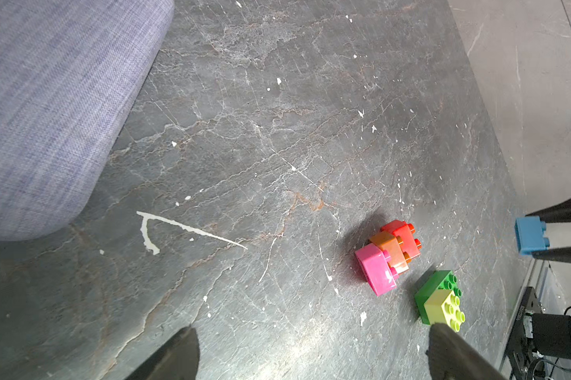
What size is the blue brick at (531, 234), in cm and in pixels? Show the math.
Real size ≈ 3.4 cm
Endpoints: (529, 216), (534, 251)
Size in the image = √((534 − 529)² + (251 − 216)²) = 35 px
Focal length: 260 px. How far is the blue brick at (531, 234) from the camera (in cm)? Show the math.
Distance = focal length × real size / size in the image = 260 × 3.4 / 35 = 25.3 cm
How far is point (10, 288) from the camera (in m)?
0.12
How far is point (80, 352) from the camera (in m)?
0.12
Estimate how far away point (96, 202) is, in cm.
13.9
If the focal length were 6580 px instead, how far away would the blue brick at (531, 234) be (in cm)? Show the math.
Distance = focal length × real size / size in the image = 6580 × 3.4 / 35 = 639.2 cm
